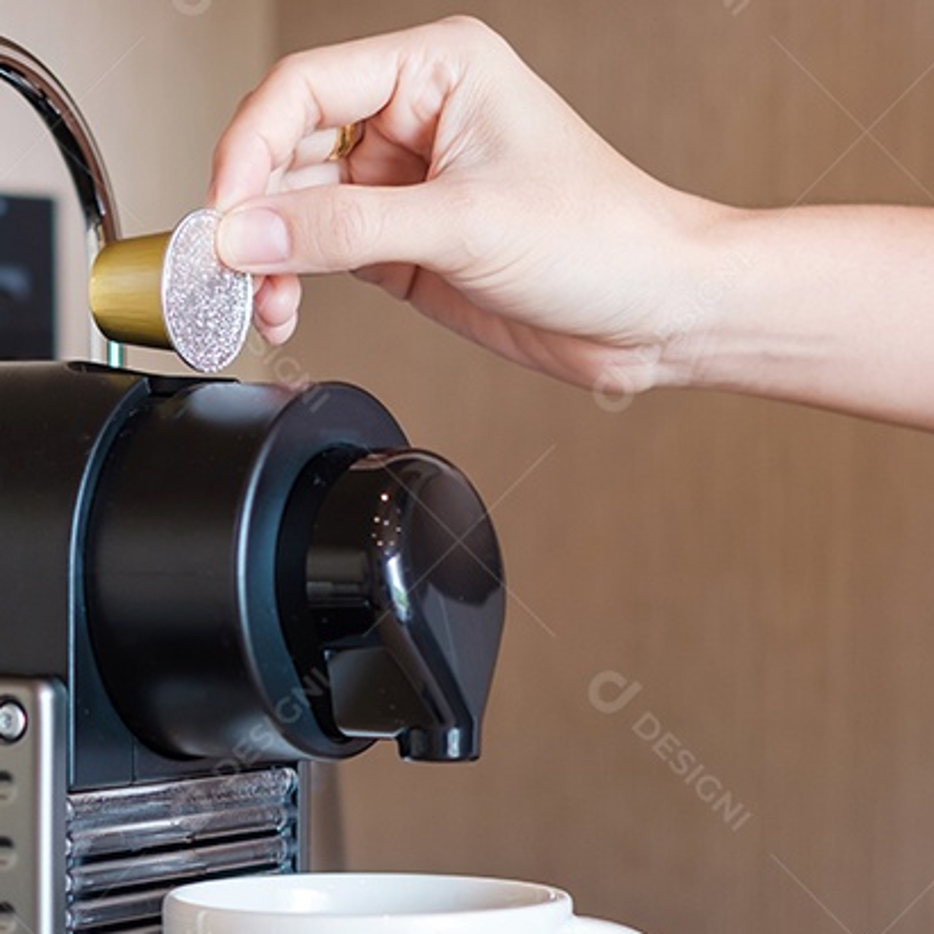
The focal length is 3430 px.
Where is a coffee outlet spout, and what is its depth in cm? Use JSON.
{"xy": [292, 580], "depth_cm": 69.7}
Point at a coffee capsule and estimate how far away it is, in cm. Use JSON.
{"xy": [176, 294], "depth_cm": 72.3}
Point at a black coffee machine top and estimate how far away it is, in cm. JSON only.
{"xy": [37, 548], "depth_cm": 69.8}
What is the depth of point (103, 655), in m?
0.704
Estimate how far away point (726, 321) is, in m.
0.876
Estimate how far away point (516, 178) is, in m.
0.797
